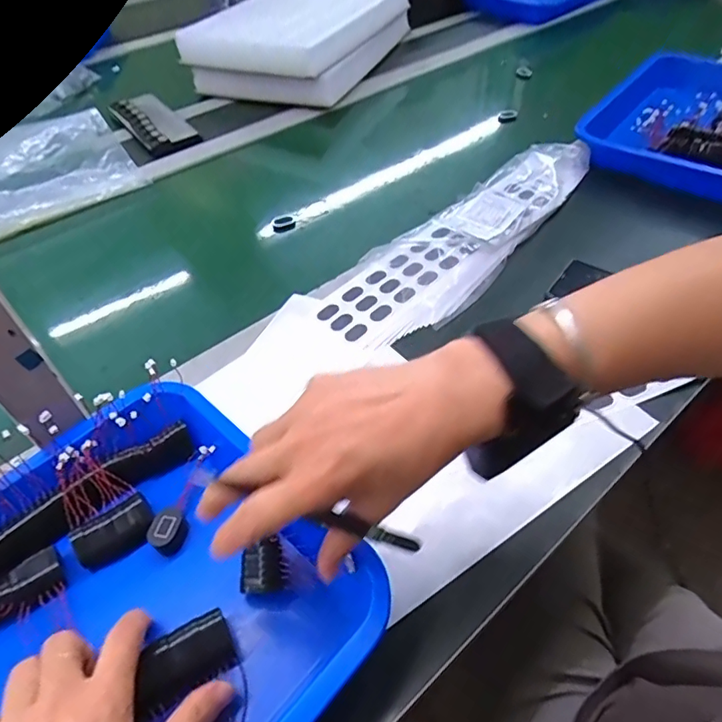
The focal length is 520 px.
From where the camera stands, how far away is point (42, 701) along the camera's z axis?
253mm

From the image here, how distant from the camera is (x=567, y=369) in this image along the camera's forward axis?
261mm

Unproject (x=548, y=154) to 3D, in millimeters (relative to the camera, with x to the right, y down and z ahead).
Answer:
(247, -273, 684)

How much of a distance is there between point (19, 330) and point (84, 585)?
177mm

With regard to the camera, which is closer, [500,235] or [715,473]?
[500,235]

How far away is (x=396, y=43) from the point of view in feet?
3.43

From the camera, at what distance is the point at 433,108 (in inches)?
47.66

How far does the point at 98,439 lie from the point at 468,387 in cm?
28.6

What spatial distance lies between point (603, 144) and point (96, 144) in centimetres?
69.6

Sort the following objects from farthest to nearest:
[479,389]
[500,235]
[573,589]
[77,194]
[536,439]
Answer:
[77,194], [500,235], [573,589], [536,439], [479,389]

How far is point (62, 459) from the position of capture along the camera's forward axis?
37.5 centimetres

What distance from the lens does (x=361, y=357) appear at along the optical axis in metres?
0.49

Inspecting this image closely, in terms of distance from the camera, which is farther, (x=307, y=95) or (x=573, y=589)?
(x=307, y=95)

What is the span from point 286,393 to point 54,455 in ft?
0.62

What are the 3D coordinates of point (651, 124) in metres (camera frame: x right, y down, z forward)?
(0.396, -0.323, 0.708)

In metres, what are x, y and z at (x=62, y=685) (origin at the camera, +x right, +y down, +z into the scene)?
(-0.150, 0.163, 0.261)

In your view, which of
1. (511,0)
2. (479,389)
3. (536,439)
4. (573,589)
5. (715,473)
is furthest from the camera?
(511,0)

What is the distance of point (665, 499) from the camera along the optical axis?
42.36 inches

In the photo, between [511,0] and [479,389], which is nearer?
[479,389]

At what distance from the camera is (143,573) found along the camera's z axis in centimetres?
36.5

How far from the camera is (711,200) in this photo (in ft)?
2.09

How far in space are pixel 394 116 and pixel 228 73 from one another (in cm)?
38.8

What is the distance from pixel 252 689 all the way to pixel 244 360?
0.906 feet
